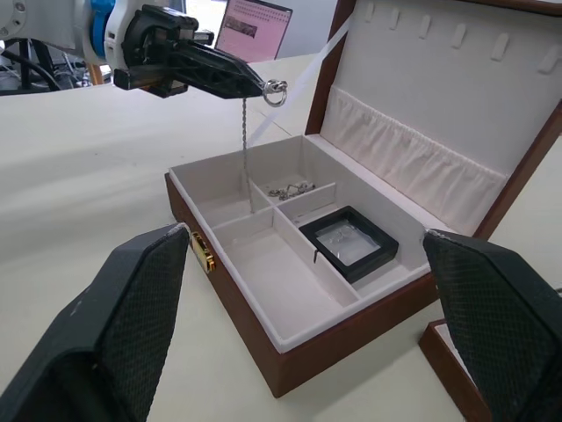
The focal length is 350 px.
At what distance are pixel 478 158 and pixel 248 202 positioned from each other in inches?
8.81

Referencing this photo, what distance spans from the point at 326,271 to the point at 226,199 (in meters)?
0.15

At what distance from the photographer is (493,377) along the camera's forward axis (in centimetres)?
7.2

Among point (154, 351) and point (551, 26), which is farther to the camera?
point (551, 26)

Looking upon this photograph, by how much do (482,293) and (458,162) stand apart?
0.768 ft

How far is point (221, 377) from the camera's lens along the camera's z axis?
0.24 m

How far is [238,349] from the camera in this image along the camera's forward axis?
254 mm

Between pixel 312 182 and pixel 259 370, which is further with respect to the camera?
pixel 312 182

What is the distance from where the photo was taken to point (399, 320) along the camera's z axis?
0.880 feet

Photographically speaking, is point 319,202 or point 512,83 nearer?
point 512,83

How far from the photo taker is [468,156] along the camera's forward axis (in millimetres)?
273

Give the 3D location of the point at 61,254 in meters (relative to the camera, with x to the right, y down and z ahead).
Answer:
(-0.205, 0.042, 0.320)

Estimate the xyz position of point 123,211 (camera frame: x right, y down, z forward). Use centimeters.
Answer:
(-17.0, 0.1, 37.1)

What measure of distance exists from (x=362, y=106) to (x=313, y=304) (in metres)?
0.21

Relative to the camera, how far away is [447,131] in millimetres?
284

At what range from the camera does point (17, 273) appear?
0.30m

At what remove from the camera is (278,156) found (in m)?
0.39
